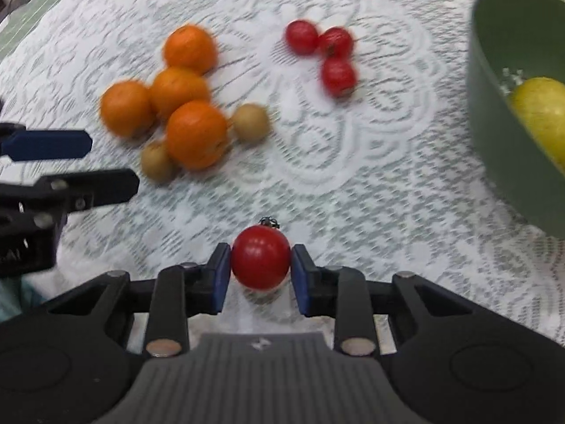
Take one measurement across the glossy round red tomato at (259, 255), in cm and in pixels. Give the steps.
True size ≈ 3.0 cm
Edge pixels: (244, 229), (277, 286)
Size in the image = sqrt((277 - 244)^2 + (286 - 229)^2) = 66 px
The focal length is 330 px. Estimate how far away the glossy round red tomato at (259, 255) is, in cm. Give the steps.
Depth = focal length * true size / size in the image = 330 * 3.0 / 66 = 15.0 cm
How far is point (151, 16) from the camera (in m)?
0.34
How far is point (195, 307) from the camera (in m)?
0.09
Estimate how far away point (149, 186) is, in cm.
22.7
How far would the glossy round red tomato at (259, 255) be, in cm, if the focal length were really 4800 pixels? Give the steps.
Depth = focal length * true size / size in the image = 4800 * 3.0 / 66 = 218.2 cm
